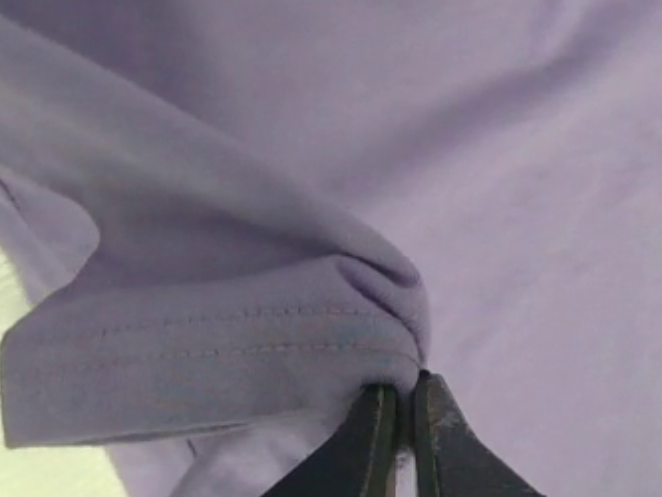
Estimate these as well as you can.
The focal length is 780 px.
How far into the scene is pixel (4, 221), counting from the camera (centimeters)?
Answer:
roughly 21.6 cm
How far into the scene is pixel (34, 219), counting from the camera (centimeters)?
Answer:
roughly 21.6 cm
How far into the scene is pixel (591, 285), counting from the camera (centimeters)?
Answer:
roughly 32.5 cm
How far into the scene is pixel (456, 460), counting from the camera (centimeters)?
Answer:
roughly 9.6 cm
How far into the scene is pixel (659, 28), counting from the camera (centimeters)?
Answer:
roughly 28.8 cm
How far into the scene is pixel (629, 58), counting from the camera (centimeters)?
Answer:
roughly 28.8 cm
